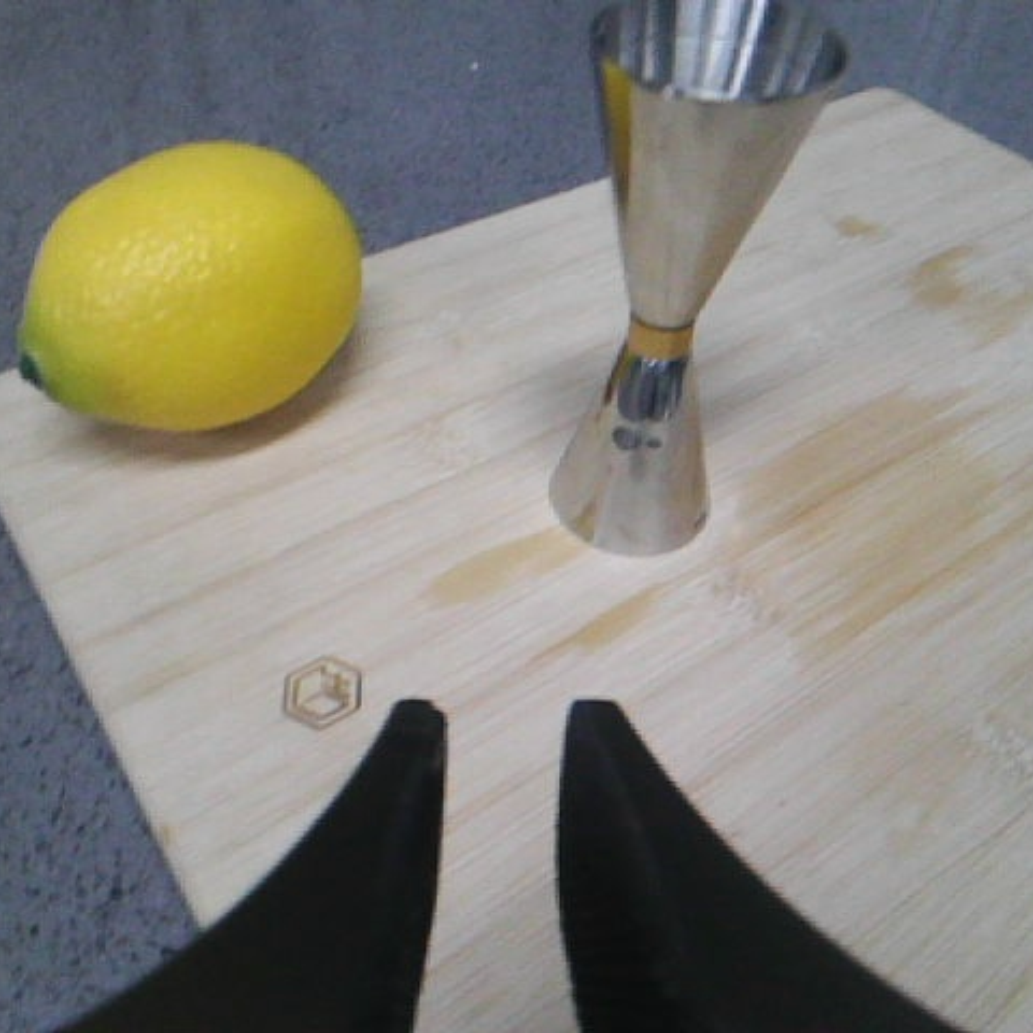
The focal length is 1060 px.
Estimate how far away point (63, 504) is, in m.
0.258
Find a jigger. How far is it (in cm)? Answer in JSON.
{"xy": [696, 160], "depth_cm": 18.6}
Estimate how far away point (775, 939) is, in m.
0.072
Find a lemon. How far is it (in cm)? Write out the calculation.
Location: (194, 289)
Opposite edges: (166, 429), (223, 142)
Size in the image = √((223 − 166)² + (429 − 142)²) = 293 px
Actual size ≈ 7.1 cm
Depth = focal length × actual size / size in the image = 1060 × 7.1 / 293 = 25.7 cm
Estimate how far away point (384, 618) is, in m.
0.239
